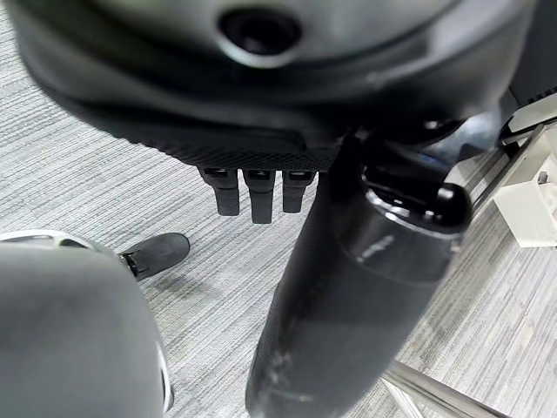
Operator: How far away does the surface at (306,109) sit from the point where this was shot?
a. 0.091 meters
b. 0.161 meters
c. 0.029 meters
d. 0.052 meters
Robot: d. 0.052 meters
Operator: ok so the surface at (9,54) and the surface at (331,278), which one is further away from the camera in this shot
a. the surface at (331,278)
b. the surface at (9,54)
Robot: b. the surface at (9,54)
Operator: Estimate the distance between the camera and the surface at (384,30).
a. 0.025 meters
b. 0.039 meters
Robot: b. 0.039 meters
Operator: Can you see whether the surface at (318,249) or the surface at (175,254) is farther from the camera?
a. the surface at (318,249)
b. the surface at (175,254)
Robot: b. the surface at (175,254)
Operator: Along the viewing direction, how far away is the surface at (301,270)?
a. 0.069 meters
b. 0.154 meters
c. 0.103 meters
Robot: a. 0.069 meters
